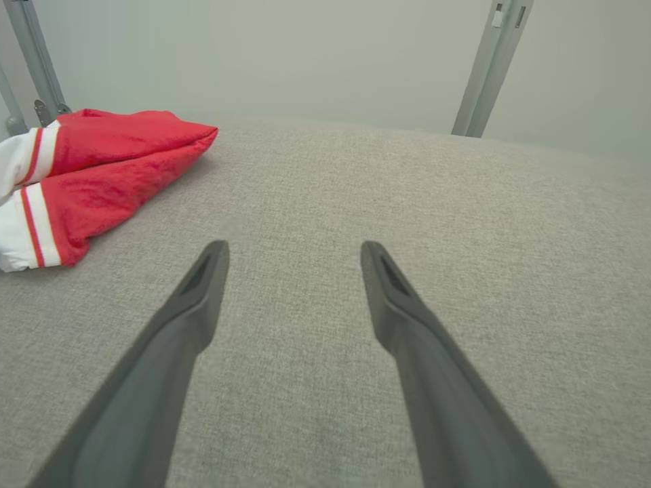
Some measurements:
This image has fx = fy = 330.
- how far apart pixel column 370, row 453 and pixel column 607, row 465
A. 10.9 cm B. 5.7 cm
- A. 10.9 cm
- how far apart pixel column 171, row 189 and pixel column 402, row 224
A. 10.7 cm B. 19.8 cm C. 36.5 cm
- B. 19.8 cm
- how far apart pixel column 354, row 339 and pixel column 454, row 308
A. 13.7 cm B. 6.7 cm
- B. 6.7 cm
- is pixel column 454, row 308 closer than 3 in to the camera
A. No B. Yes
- A. No
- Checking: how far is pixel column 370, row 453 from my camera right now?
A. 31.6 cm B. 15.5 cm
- B. 15.5 cm
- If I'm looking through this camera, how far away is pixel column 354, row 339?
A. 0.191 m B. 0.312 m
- A. 0.191 m
